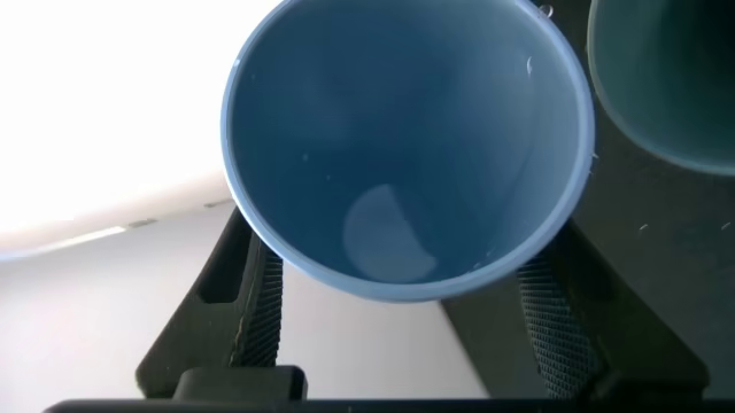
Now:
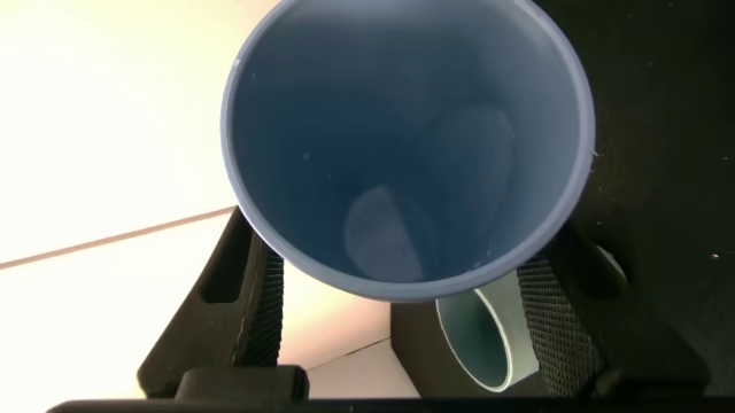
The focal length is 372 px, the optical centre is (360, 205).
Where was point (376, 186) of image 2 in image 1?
moved
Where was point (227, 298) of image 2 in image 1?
on the gripper
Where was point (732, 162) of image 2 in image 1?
out of view
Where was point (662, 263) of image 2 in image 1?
out of view
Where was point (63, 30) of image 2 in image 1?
out of view
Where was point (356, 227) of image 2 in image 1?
moved
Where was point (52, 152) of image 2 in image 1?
out of view
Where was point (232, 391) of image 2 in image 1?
on the gripper
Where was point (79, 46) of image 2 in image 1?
out of view
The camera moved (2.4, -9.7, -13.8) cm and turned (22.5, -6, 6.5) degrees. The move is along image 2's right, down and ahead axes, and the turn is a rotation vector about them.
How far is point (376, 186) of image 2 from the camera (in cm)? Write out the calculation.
In image 1: it moved, so can't triangulate
Depth ≈ 15.4 cm
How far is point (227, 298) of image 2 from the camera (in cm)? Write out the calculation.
In image 1: it moves with the camera, so can't triangulate
Depth ≈ 8.4 cm
